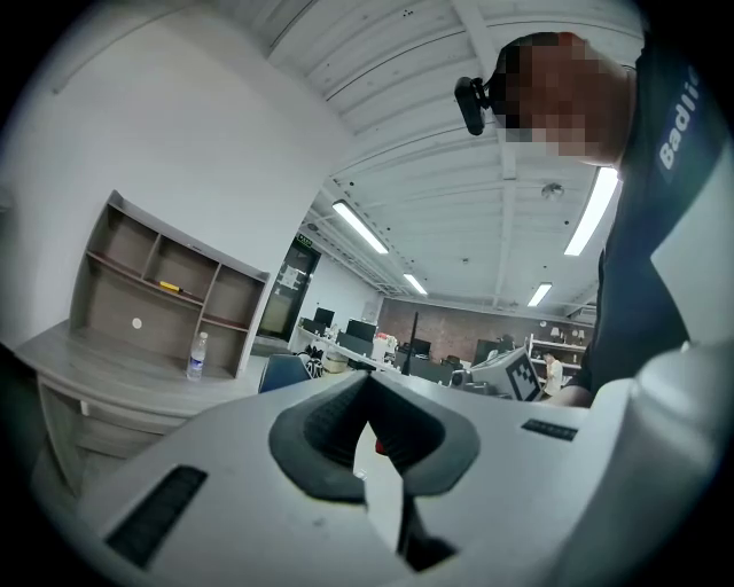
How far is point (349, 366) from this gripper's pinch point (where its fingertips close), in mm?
3686

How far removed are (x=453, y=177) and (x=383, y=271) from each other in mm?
2953

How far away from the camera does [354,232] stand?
3.25m

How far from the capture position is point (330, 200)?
7.655ft

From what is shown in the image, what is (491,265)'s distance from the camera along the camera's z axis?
2.85 m

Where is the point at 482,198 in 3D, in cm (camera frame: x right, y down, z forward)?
(135.9, -109.2, 168.3)

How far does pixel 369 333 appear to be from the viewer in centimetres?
292.5

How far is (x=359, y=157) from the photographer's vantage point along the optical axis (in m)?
1.67

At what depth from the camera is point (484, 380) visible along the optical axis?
0.540ft

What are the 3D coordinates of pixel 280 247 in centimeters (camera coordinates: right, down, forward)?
(-53.9, -27.6, 100.0)

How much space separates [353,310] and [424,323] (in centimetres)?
212.1

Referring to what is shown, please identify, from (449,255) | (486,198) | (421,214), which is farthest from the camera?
(449,255)

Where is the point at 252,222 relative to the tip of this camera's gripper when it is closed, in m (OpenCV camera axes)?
(-0.653, -0.441, 0.732)

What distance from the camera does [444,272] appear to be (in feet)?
12.19

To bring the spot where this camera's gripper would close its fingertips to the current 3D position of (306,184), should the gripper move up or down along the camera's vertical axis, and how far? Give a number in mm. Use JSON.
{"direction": "up", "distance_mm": 814}

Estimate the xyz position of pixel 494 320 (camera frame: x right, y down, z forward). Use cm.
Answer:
(336.3, 77.0, 393.0)

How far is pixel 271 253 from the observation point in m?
0.96

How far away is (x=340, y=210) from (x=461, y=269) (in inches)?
108.32

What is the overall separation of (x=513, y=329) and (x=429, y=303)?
2.37 m

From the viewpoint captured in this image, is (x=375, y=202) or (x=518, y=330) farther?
(x=518, y=330)

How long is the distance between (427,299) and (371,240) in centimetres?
305.4

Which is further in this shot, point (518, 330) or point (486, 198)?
point (518, 330)

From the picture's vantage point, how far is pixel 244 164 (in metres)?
0.73

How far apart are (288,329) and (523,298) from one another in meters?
5.85

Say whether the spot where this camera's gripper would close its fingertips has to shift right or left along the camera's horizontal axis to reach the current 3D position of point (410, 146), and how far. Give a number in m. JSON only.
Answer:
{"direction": "right", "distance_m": 0.418}

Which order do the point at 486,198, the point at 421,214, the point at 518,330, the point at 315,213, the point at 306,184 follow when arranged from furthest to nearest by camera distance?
1. the point at 518,330
2. the point at 315,213
3. the point at 421,214
4. the point at 486,198
5. the point at 306,184

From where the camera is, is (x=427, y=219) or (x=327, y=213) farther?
(x=327, y=213)
